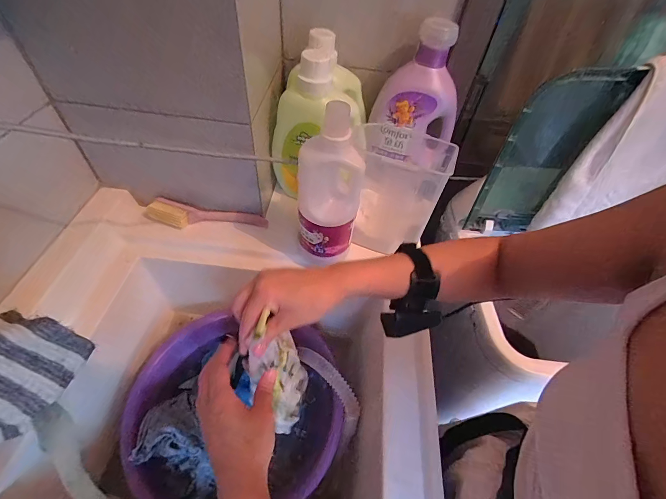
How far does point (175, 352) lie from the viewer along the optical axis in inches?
23.14

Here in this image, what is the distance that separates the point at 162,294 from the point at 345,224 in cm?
41.1

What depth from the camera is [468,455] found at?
1.394 feet

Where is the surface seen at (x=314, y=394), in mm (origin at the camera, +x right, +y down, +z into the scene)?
(-33, 259, 585)

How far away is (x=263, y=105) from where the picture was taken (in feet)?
1.963

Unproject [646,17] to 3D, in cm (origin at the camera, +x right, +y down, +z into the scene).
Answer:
(78.1, -57.8, 81.4)

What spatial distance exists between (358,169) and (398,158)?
277mm

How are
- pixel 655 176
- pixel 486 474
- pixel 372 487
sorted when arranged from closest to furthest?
pixel 486 474, pixel 372 487, pixel 655 176

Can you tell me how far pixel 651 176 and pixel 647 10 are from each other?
579 mm

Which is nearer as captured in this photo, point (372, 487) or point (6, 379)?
point (6, 379)

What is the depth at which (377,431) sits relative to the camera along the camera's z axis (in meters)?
0.578

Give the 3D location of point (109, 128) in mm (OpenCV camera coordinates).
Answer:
(-360, -195, 526)

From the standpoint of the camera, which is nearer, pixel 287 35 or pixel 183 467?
pixel 183 467

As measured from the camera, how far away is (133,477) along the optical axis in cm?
45.7

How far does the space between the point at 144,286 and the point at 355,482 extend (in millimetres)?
518

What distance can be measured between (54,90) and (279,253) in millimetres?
413

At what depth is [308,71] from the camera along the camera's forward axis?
550mm

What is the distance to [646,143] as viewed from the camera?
54.6cm

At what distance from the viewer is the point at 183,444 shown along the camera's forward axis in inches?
18.71

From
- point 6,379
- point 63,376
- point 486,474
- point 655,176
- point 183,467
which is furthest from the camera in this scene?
point 655,176

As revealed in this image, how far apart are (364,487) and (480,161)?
2.708 ft

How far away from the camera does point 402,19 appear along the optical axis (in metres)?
0.650
